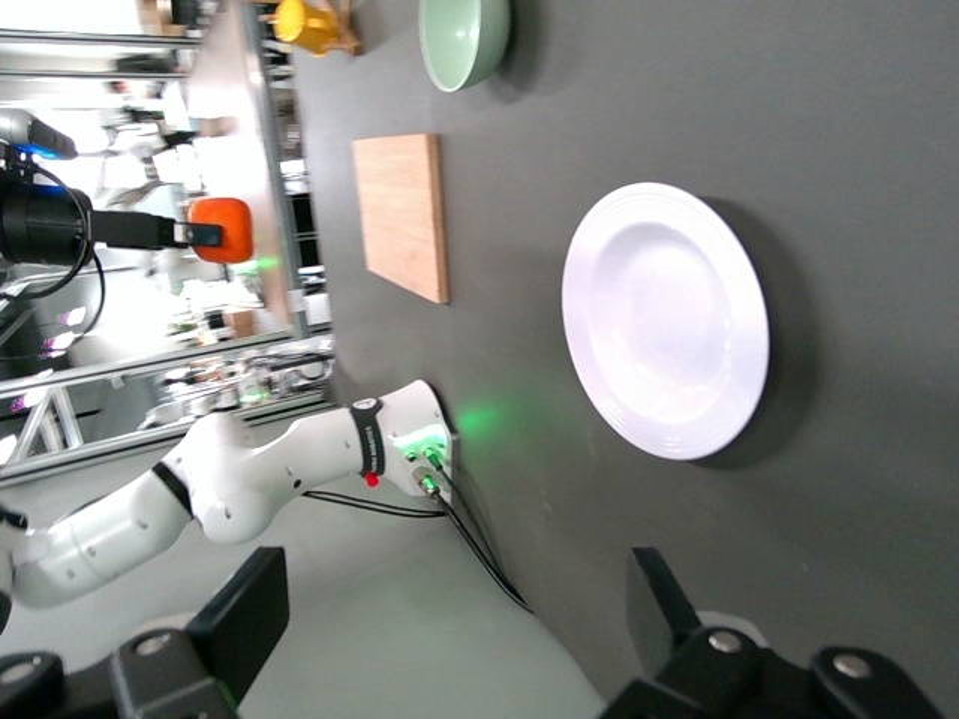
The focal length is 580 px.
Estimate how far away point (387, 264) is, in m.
1.021
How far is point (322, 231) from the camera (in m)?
1.406
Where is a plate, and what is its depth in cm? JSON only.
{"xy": [664, 307], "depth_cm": 47.2}
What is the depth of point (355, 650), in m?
0.794
